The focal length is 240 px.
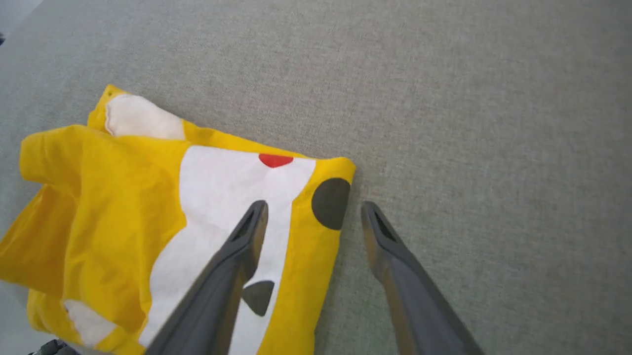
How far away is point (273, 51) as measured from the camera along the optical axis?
0.219 metres

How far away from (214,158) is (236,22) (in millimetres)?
171

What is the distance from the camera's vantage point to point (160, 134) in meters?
0.173

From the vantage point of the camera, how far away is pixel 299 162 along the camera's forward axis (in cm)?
15.4

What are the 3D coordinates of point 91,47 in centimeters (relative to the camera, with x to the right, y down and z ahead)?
(-26.2, -15.1, 27.3)

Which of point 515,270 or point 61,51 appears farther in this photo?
point 61,51

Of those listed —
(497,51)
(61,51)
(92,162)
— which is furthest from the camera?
(61,51)

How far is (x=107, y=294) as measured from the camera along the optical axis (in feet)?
0.486

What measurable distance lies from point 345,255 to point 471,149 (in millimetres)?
108

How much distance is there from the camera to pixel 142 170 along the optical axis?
159mm

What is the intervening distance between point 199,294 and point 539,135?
210 mm

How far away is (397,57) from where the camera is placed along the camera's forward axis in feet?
0.646

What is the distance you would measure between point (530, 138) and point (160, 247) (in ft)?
0.814

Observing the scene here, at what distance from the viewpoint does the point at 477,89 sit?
17.6 cm

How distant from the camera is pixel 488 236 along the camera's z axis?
0.141 meters

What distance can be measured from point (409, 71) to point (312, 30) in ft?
0.327

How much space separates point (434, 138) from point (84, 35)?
42.0 centimetres

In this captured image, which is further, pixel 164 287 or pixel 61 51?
pixel 61 51

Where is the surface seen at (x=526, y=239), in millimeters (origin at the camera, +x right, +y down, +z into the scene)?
(123, 37, 138)

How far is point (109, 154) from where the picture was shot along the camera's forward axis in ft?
0.528

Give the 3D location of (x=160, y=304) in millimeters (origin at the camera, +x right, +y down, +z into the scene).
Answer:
(-93, 77, 143)

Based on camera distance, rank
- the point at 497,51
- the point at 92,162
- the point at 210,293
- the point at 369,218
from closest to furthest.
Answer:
the point at 210,293, the point at 369,218, the point at 92,162, the point at 497,51

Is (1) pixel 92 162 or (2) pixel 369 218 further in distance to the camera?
(1) pixel 92 162
